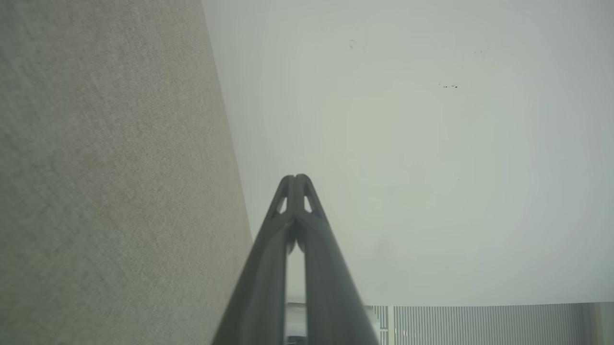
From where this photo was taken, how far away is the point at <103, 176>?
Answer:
14.8 centimetres
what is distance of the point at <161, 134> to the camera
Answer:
20.6 centimetres
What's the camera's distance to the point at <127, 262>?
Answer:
16.9 centimetres
